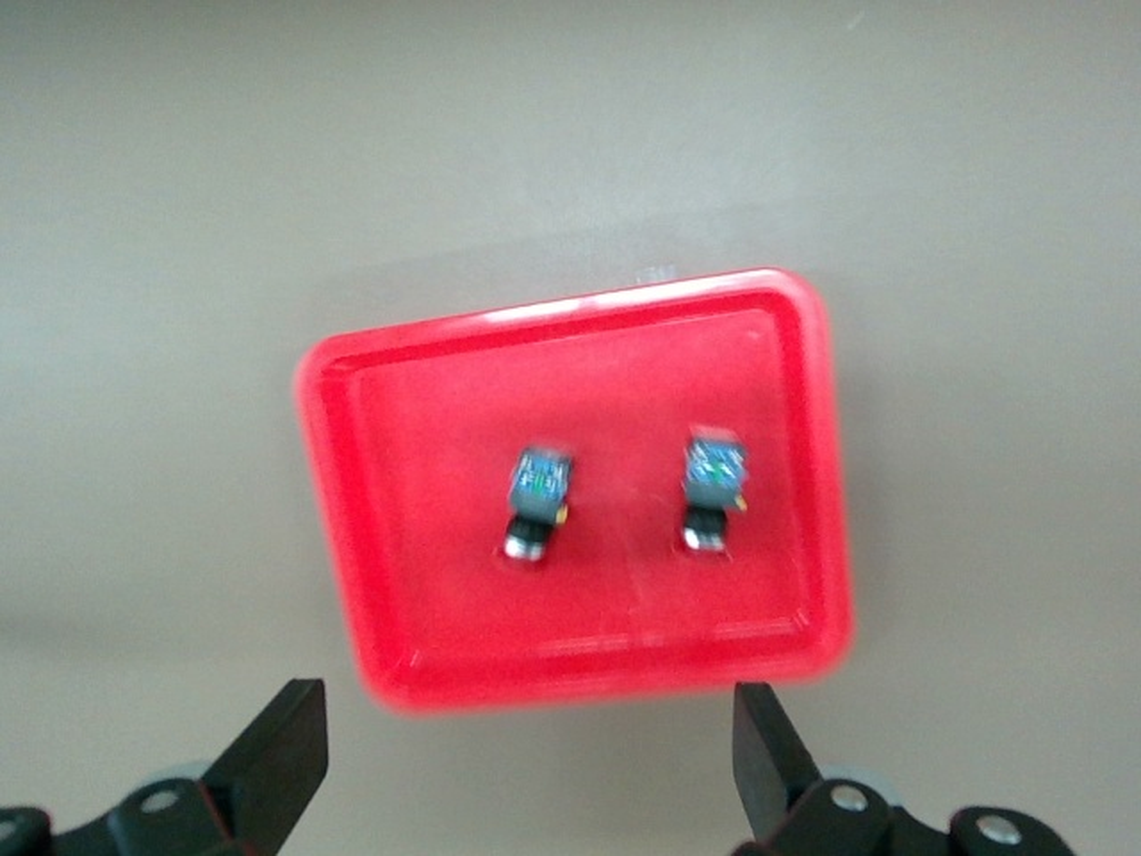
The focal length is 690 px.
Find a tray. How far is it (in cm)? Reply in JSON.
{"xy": [624, 609], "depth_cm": 47.5}
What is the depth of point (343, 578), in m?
0.459
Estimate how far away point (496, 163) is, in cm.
42.6
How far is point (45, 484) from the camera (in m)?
0.501
